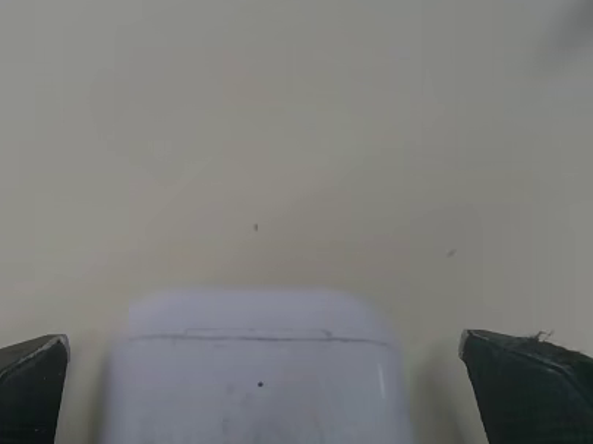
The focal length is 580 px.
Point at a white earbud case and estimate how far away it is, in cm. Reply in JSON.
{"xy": [254, 416], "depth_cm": 8.4}
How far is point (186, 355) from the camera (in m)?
0.089
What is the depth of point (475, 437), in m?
0.097
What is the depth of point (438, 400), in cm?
10.0
